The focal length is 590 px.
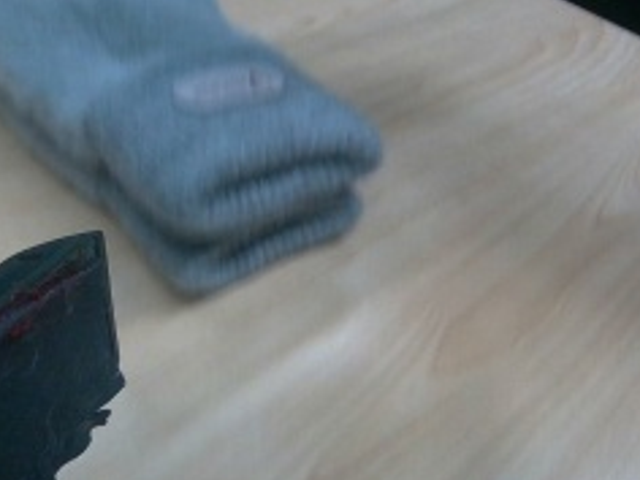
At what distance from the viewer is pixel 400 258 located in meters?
0.241

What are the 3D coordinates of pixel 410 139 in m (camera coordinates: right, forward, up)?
(0.047, 0.303, 0.052)

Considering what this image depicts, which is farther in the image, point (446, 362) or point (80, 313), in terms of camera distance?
point (446, 362)

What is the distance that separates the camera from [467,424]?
7.47 inches

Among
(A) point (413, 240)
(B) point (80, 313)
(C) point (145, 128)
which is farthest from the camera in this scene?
(A) point (413, 240)

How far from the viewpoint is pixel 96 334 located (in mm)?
81

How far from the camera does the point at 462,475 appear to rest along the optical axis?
17.7 cm

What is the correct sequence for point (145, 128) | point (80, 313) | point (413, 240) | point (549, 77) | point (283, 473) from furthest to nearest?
point (549, 77) → point (413, 240) → point (145, 128) → point (283, 473) → point (80, 313)

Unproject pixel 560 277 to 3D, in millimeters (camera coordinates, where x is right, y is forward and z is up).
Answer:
(102, 244, -16)

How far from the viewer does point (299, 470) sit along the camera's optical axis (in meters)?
0.173

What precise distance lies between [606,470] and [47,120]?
23.4cm

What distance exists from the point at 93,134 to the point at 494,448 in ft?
0.556

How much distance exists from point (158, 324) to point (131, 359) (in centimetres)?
1.6

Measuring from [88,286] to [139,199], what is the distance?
12.7 cm

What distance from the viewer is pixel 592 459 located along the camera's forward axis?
0.186 meters

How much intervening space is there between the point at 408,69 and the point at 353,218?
0.510ft

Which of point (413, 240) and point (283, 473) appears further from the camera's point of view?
point (413, 240)

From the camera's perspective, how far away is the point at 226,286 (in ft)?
0.715

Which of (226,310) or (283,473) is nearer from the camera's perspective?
(283,473)

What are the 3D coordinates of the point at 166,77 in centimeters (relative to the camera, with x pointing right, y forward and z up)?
(-5.2, 20.3, 5.6)

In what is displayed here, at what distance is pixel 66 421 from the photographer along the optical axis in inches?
2.99

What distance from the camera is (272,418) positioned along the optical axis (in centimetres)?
18.3

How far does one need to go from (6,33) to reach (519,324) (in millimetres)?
229
